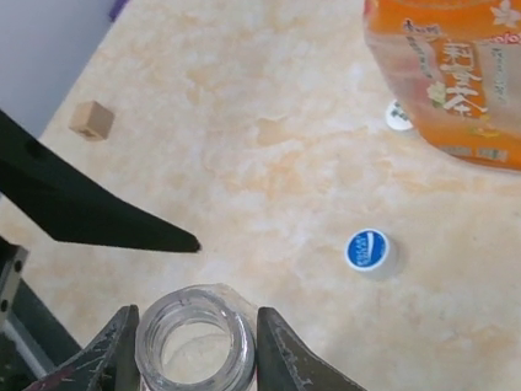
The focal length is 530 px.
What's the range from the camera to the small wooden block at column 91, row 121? 55.4 cm
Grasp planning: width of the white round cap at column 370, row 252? 3.2 cm
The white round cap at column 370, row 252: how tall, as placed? 1.6 cm
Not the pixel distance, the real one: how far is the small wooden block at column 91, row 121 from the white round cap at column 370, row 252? 34.5 cm
